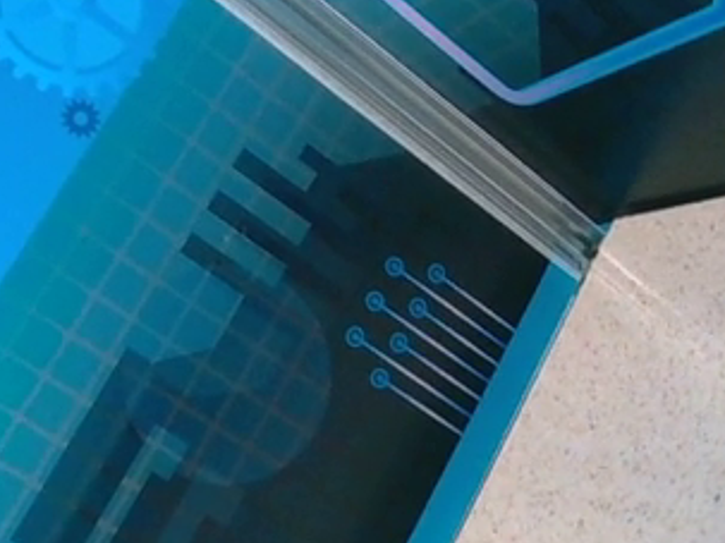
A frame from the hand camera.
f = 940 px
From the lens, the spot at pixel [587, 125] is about 78 cm away.
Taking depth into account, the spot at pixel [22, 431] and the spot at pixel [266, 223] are 26 cm apart.
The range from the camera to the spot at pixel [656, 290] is 76 cm.
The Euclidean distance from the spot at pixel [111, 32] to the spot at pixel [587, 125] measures 39 cm.
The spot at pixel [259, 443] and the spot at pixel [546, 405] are 23 cm apart.
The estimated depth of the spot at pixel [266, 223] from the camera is 79 cm.
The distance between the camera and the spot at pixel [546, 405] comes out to 78 cm.
